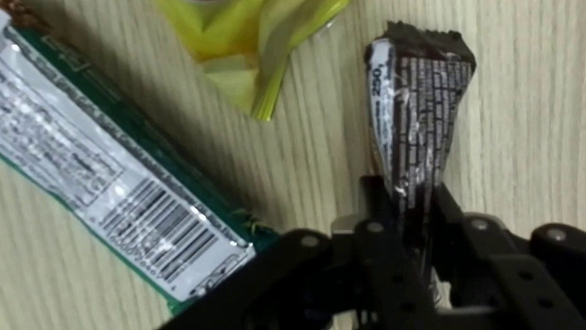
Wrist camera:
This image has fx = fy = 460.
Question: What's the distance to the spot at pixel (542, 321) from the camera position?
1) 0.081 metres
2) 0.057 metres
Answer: 1

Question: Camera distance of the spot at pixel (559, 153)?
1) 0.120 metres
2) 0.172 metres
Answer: 2

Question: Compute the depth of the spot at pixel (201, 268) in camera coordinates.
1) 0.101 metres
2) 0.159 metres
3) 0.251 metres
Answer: 2

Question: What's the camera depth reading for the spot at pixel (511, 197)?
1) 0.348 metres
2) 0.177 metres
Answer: 2

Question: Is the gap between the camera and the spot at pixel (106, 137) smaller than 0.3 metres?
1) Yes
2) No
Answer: 1

